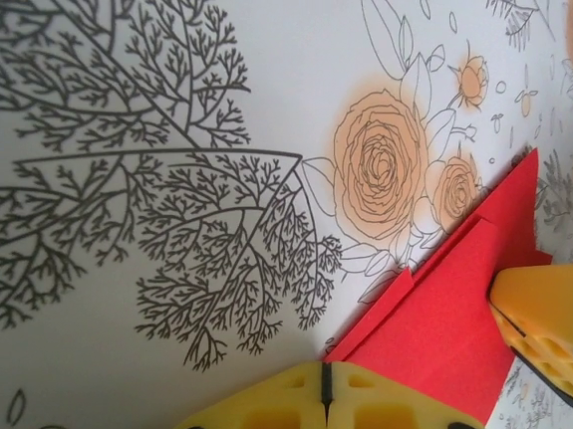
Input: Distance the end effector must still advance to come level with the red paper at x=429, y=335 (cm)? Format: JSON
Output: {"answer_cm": 3.3}
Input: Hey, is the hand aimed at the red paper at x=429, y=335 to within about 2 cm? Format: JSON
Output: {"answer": false}
